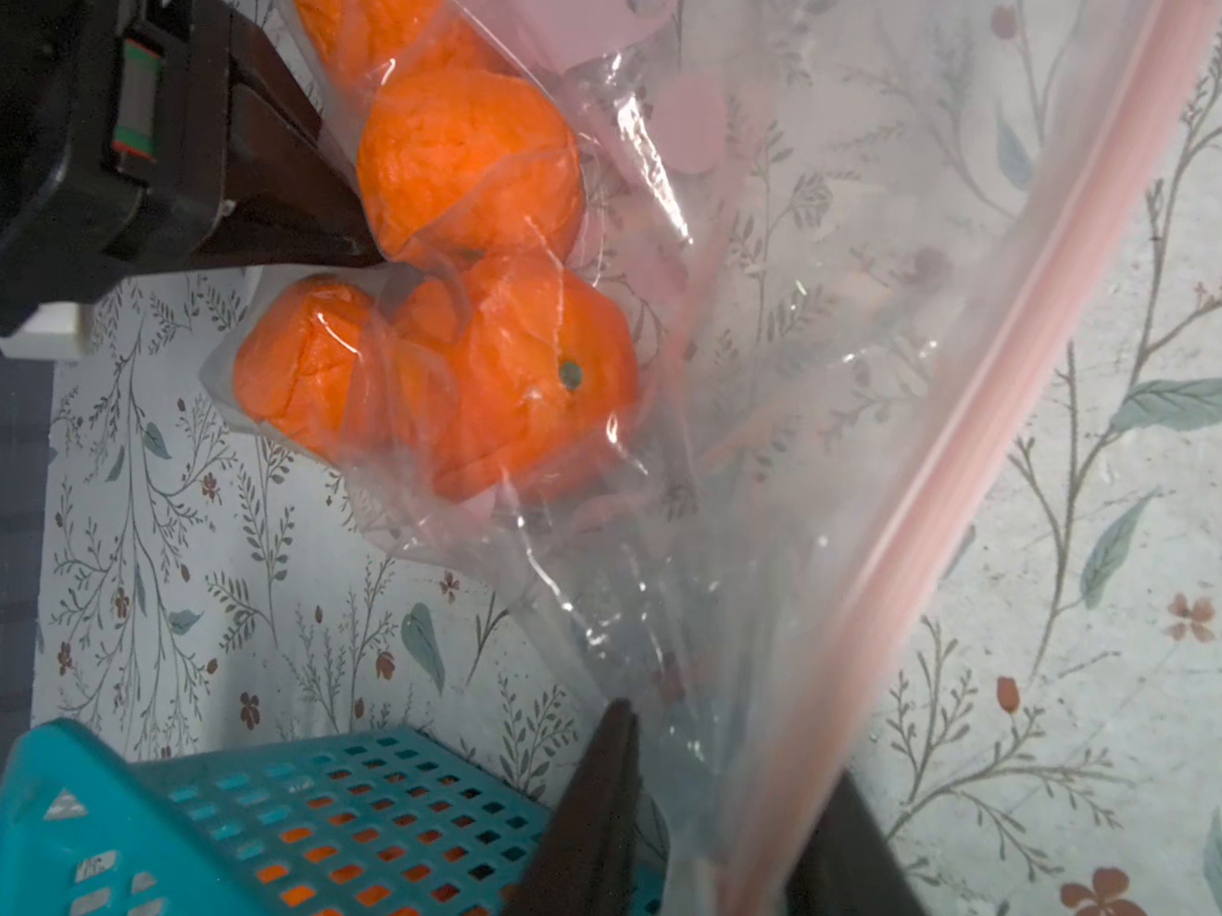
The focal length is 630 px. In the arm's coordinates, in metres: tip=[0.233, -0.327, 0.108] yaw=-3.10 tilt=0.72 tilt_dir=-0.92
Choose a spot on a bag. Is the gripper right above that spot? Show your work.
Bag: at (818, 282)
Where the gripper would land: (854, 597)
Error right in the picture ≈ -0.007 m
Error up in the picture ≈ 0.086 m
Picture right, in the arm's axes = (cos(yaw), sin(yaw)) = (cos(-3.10), sin(-3.10)) = (-0.999, -0.042)
Picture up, in the arm's axes = (-sin(yaw), cos(yaw)) = (0.042, -0.999)
Move = error right × picture right + error up × picture up = -0.007 × (-0.999, -0.042) + 0.086 × (0.042, -0.999) = (0.011, -0.086) m
Goal = tip + move = (0.233, -0.327) + (0.011, -0.086) = (0.244, -0.413) m
Length of the move = √(0.011² + (-0.086)²) = 0.087 m
Lined up (within 0.02 m)? 0.087 ≥ 0.02, so no
